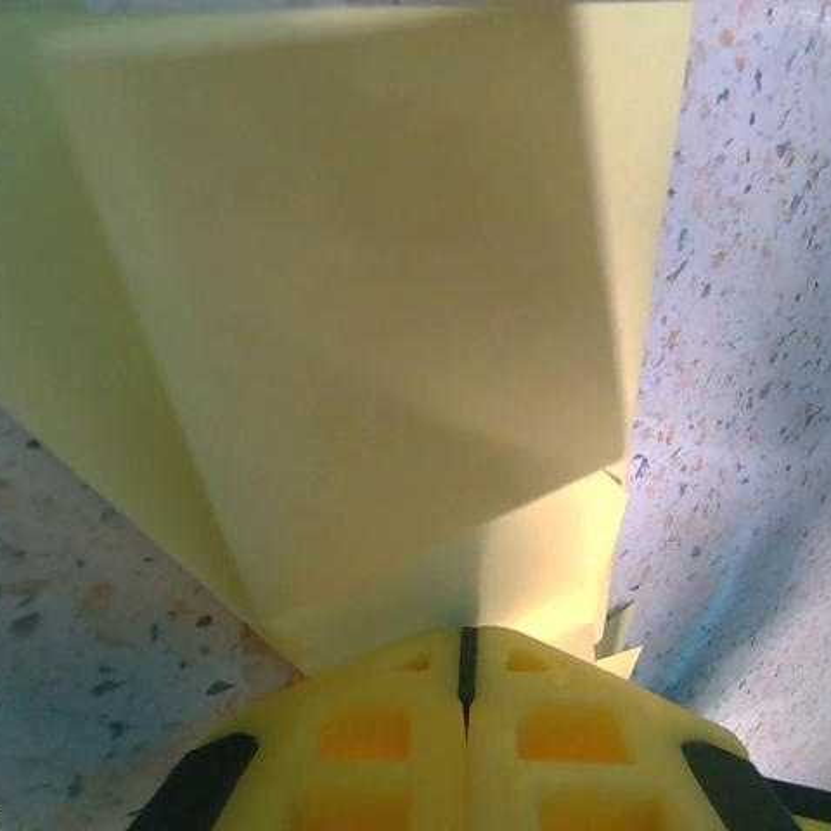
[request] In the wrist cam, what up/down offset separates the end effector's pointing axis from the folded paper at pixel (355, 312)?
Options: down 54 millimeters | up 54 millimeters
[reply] up 54 millimeters
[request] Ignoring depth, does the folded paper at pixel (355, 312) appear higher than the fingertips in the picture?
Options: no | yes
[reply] yes
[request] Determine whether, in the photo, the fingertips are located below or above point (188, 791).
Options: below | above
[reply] above
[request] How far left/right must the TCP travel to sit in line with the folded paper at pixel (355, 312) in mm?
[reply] Left 10 millimeters
